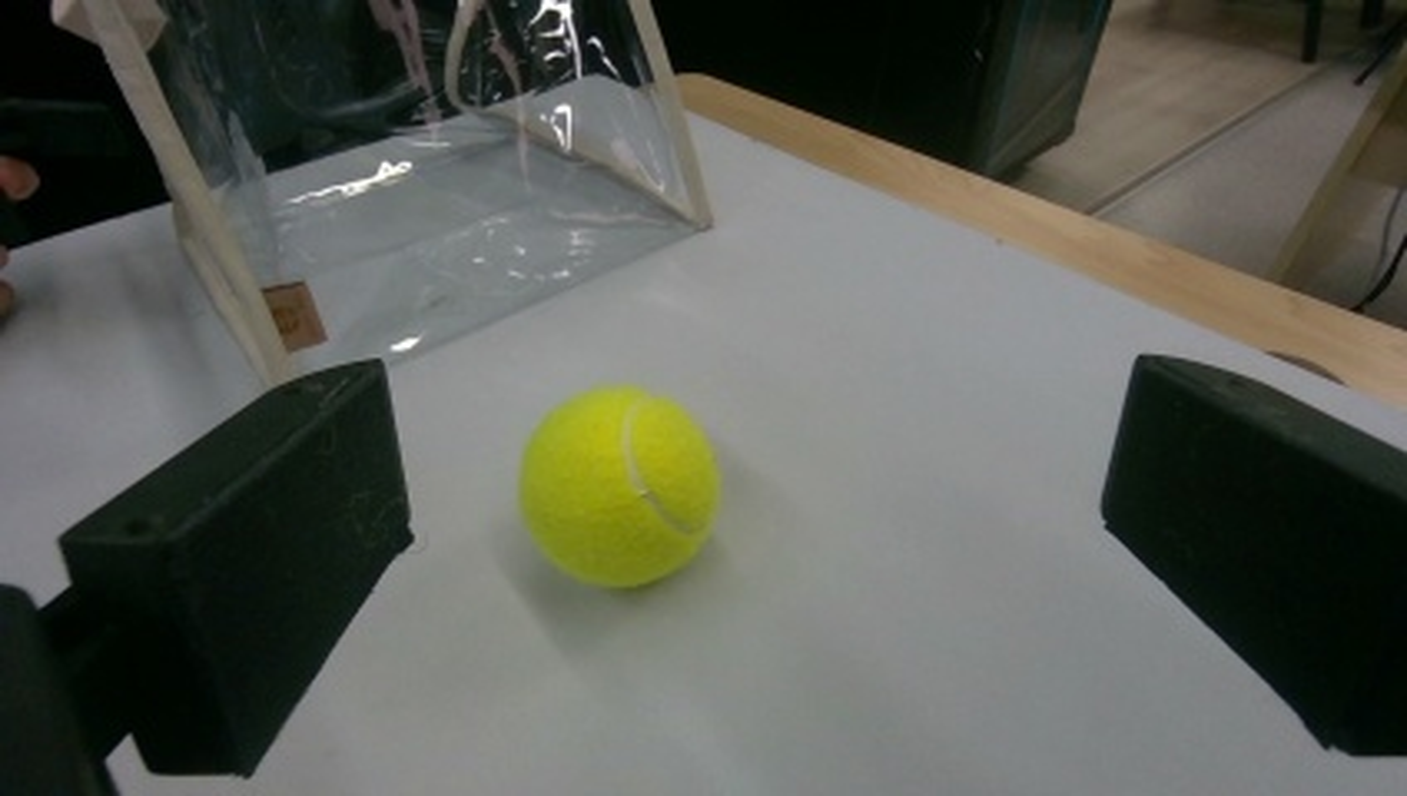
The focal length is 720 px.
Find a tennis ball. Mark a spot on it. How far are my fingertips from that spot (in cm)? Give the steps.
Where the fingertips would meet: pixel (758, 453), depth ≈ 11.2 cm
Tennis ball: pixel (618, 479), depth ≈ 21.2 cm
Ahead = object depth - fingertip depth = 21.2 - 11.2 = 10.0 cm
Right of the fingertips ≈ -3.3 cm
Down from the fingertips ≈ 1.5 cm
Total distance = √(ahead² + right² + down²) = √(10.0² + (-3.3)² + 1.5²) = 10.6 cm
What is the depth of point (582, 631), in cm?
23.8
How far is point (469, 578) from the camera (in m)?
0.255
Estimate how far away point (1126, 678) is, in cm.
21.9
